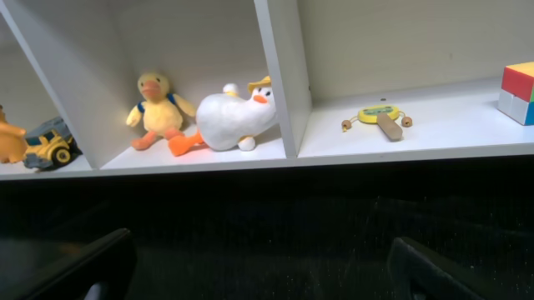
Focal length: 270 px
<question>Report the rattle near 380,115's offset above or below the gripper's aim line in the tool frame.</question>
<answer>Move the gripper 0.049m down.</answer>
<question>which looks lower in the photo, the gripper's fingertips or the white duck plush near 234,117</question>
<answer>In the photo, the gripper's fingertips appear lower than the white duck plush near 234,117.</answer>
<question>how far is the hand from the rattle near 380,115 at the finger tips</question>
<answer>0.298m away.</answer>
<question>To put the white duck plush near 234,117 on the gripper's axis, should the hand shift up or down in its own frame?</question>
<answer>It's down in the gripper's frame.</answer>
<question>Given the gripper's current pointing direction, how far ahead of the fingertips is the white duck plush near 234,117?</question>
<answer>Estimated 0.249m.</answer>
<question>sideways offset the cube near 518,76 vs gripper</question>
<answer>Close to 0.257m right.</answer>
